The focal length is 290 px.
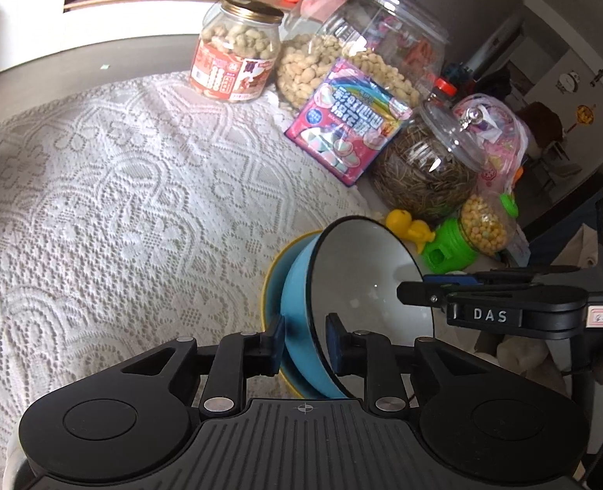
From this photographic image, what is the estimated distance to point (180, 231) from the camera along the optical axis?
25.4cm

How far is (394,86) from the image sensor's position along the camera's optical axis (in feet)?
1.184

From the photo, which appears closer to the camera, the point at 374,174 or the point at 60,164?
the point at 60,164

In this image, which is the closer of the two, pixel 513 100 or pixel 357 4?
pixel 357 4

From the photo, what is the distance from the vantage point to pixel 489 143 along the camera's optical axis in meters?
0.374

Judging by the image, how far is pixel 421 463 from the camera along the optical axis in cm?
4.0

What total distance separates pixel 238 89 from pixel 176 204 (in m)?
0.205

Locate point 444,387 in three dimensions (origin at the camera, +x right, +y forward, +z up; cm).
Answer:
(3.7, 6.2, -3.7)

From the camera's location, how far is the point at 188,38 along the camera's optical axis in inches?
47.75

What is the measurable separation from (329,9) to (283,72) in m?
0.127

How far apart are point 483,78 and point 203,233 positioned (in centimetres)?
391.9

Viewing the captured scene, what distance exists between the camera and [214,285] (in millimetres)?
243

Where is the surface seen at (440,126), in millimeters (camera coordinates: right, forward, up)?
(175, 315, 150)

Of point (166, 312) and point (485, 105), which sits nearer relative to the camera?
point (166, 312)

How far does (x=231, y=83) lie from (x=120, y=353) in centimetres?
35.1

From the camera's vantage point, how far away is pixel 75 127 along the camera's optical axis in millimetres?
248

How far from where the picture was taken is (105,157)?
25.1 centimetres

